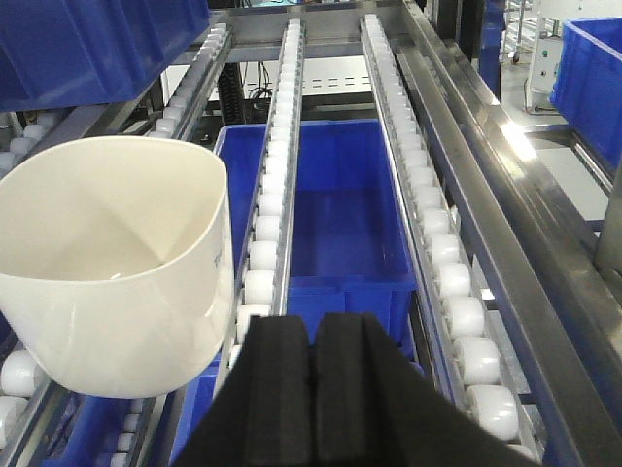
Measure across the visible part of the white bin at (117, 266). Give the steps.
Real span ≈ 16.7 cm
Edges: (117, 136), (117, 397)
Span in the image = 397 - 136 = 261 px
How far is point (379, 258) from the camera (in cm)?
92.0
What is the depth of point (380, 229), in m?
0.99
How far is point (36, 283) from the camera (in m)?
0.23
